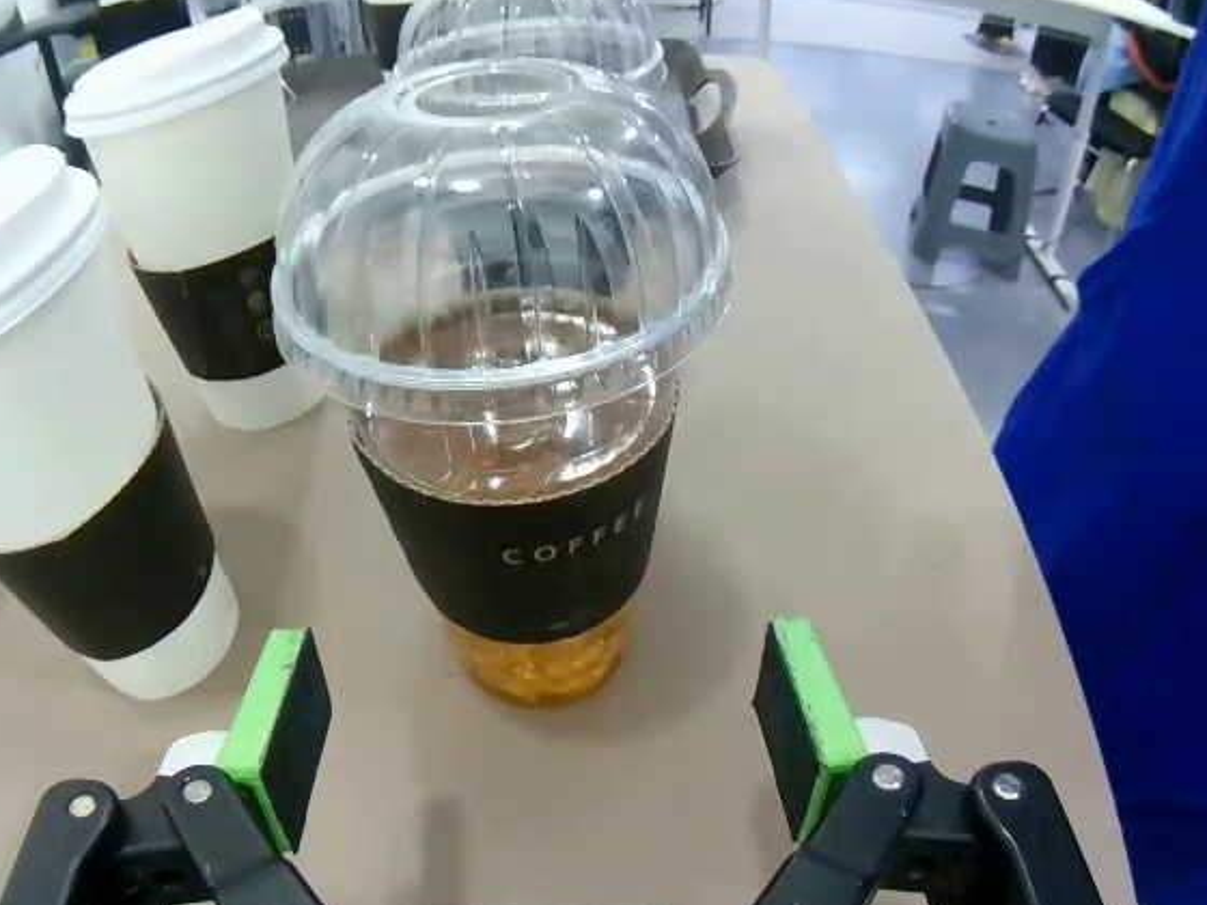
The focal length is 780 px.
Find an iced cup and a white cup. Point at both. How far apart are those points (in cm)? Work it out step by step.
Iced cup: at (501, 272), depth ~ 12.3 cm
White cup: at (179, 121), depth ~ 22.5 cm
Offset across the image ~ 13.8 cm
Depth offset = 22.5 - 12.3 = 10.2 cm
Total distance = sqrt(offset across the image**2 + depth offset**2) = sqrt(13.8**2 + 10.2**2) = 17.2 cm
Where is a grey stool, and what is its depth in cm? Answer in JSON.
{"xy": [975, 134], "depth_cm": 173.9}
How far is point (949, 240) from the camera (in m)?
1.950
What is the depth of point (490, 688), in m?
0.230
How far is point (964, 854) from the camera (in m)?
0.080
